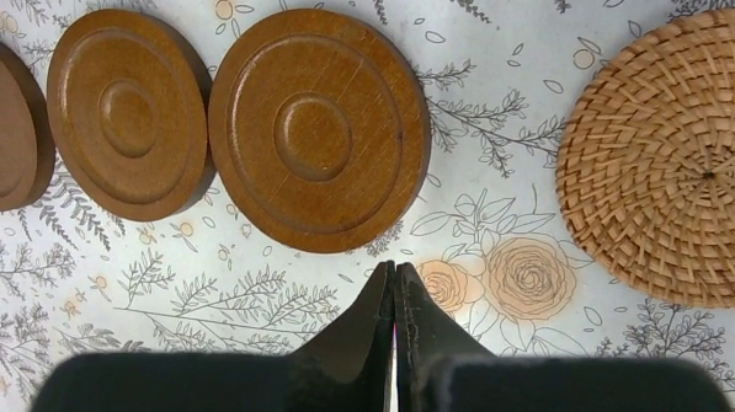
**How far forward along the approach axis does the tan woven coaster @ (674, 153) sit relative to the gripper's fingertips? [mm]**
Looks like 46 millimeters.

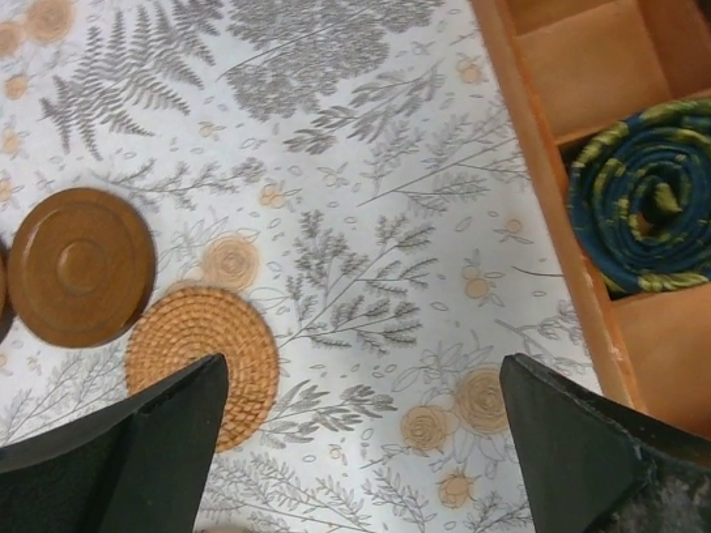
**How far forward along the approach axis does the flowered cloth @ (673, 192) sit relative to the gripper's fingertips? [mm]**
Looks like 122 millimeters.

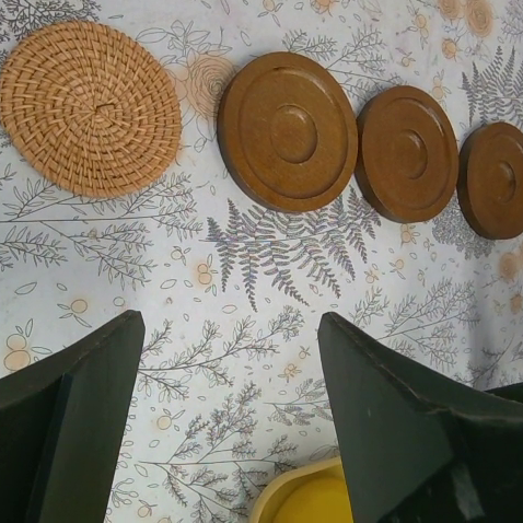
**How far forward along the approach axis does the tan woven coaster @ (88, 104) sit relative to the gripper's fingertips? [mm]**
Looks like 140 millimeters.

